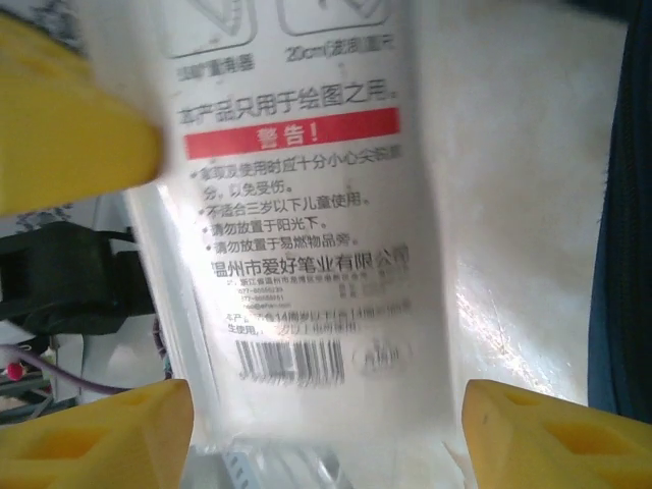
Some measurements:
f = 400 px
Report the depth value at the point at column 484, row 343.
approximately 19.1 cm
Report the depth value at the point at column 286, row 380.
approximately 11.9 cm
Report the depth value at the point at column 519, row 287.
approximately 17.9 cm
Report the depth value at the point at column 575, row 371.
approximately 16.4 cm
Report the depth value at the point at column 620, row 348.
approximately 14.8 cm
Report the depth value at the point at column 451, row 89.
approximately 19.8 cm
